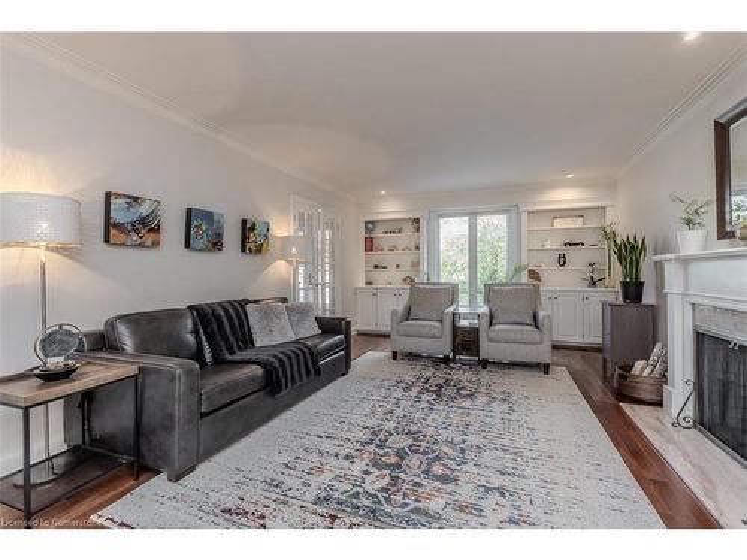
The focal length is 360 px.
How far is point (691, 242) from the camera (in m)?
2.67
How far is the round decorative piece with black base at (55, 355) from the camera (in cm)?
185.1
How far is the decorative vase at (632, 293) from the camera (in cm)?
381.6
